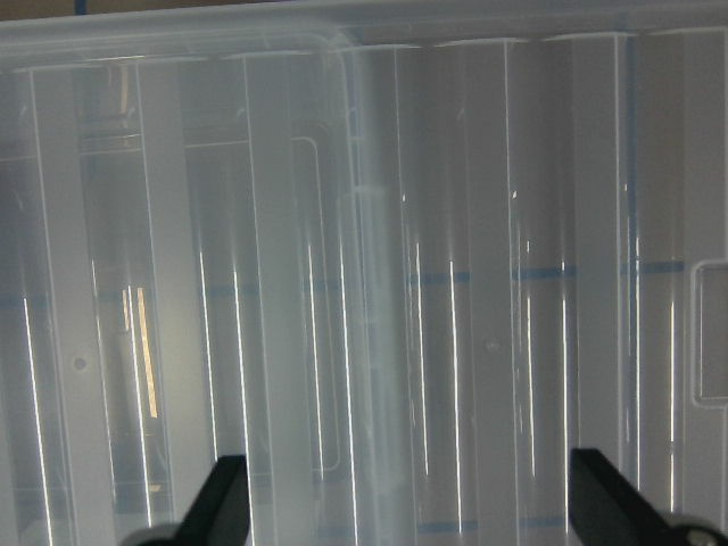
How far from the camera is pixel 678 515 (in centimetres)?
30.5

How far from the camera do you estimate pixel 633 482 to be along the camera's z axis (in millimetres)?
300

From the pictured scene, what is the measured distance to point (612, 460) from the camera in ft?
0.975
